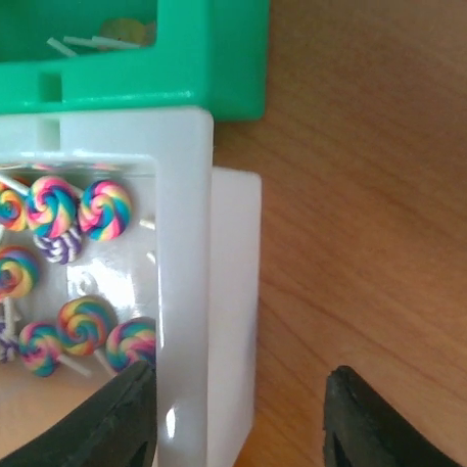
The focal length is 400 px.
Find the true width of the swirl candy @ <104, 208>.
2.1 cm

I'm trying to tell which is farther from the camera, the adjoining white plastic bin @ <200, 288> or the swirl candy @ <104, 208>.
The swirl candy

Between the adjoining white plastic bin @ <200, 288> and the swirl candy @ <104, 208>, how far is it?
9.3 cm

